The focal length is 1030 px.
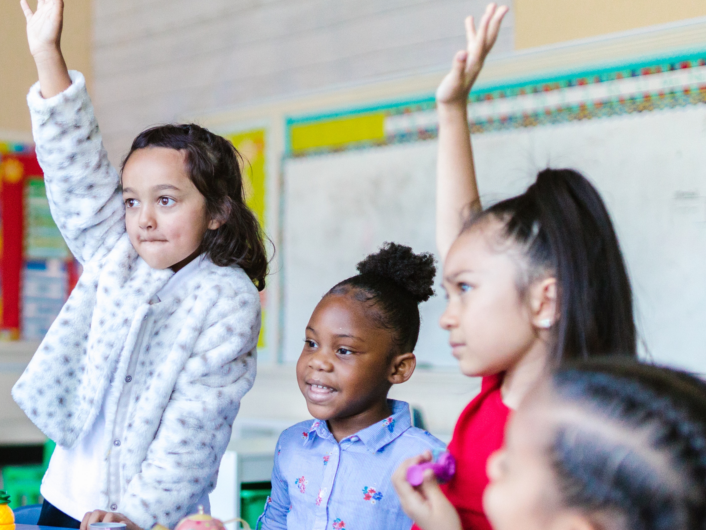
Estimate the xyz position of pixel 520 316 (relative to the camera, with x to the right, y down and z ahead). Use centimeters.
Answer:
(19, 6, 121)

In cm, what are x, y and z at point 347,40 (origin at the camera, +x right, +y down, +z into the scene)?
(-3, -122, 565)

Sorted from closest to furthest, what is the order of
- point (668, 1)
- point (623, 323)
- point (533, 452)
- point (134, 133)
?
point (533, 452), point (623, 323), point (668, 1), point (134, 133)

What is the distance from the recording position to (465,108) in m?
1.47

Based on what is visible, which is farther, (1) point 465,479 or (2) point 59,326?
(2) point 59,326

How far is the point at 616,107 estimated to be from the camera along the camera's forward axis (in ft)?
14.6

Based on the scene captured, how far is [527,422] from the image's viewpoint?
0.87 metres

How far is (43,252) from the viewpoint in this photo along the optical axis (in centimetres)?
718

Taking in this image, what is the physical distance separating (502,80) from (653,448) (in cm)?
421

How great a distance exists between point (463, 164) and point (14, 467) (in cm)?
494

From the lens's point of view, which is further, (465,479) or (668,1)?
(668,1)

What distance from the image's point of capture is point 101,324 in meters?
1.64

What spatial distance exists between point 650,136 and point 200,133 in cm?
302

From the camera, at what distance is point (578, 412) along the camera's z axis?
83 cm

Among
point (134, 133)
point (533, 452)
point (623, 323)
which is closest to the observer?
point (533, 452)

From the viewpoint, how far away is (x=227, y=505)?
133 inches

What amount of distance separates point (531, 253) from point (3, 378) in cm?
644

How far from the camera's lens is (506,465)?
88cm

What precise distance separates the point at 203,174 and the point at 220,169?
0.04 m

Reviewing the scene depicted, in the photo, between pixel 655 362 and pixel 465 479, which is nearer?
pixel 655 362

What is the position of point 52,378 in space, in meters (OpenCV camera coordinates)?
(-0.49, 0.18, 1.66)

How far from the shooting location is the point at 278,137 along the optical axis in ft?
19.3

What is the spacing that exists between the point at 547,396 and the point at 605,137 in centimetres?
379
